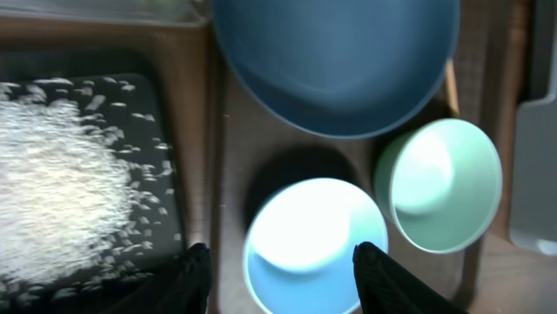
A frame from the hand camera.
What's the z-distance of the green bowl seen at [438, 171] from the camera? Give it in inches.
Answer:
Roughly 11.5 inches
How far across, left or right, is the green bowl from the jaws? Give it in inches.
Answer:
Right 6.5 inches
